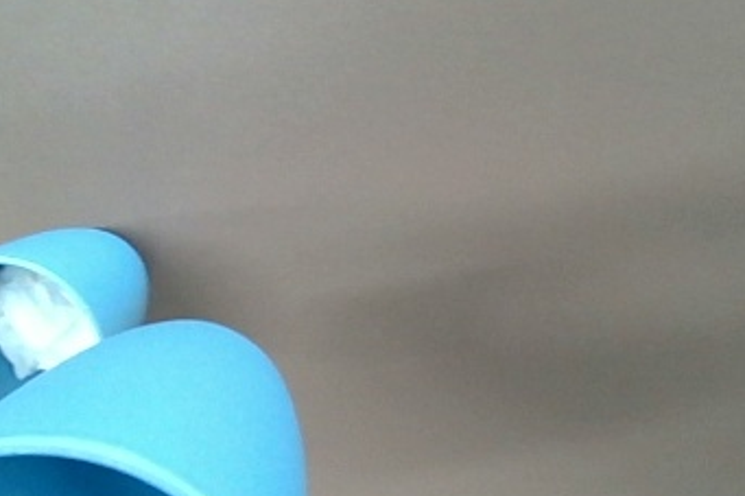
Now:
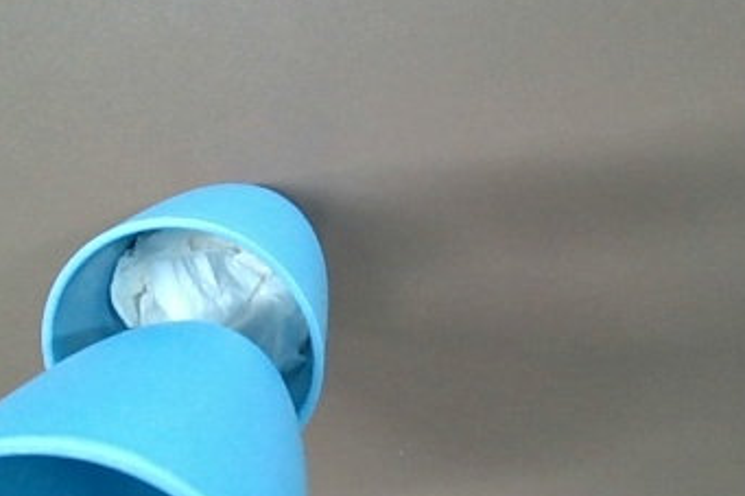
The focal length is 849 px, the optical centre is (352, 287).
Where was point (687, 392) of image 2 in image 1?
[448, 385]
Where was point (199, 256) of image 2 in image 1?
[39, 287]
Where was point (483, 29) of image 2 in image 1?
[264, 107]
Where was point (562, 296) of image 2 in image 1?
[343, 310]
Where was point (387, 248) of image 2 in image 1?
[204, 275]
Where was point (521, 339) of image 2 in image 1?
[314, 346]
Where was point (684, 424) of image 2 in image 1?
[449, 411]
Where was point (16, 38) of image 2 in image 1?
out of view
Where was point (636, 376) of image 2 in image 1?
[407, 373]
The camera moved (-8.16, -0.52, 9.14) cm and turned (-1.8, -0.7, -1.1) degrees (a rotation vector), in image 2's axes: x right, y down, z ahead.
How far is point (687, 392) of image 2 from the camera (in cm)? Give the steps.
Same point in image 1: (448, 385)
Lens distortion: small
Without the rotation = (448, 385) rotated by (1.8, 0.7, 1.1) degrees = (457, 360)
Disparity in x = 457 - 687 = -230 px
Pixels from centre = 457 - 352 = 105 px
Depth = (focal length · move right - pixels from centre · move ahead) / disparity = (849 · (-8.16) - 105 · 9.14) / (-230) = (-6927.84 - 959.7) / (-230) = -7887.54 / (-230) = 34.3 cm
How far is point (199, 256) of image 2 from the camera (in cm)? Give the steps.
Same point in image 1: (39, 287)
Lens distortion: small
Without the rotation = (39, 287) rotated by (1.8, 0.7, 1.1) degrees = (51, 254)
Disparity in x = 51 - 199 = -148 px
Pixels from centre = 51 - 352 = -301 px
Depth = (focal length · move right - pixels from centre · move ahead) / disparity = (849 · (-8.16) - (-301) · 9.14) / (-148) = (-6927.84 - (-2751.14)) / (-148) = -4176.7 / (-148) = 28.2 cm
